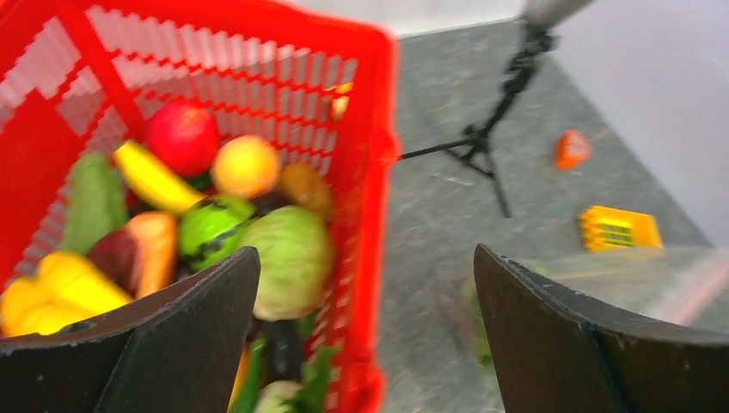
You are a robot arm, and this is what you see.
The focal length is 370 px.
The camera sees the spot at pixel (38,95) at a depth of 0.318 m.
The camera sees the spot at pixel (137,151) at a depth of 0.377 m.
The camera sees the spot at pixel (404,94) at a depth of 0.645 m.
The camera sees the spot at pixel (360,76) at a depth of 0.364 m.
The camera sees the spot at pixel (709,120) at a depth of 0.595 m.
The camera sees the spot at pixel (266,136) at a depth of 0.459 m.
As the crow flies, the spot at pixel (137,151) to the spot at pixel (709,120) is 0.820 m.
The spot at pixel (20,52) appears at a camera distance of 0.295 m.
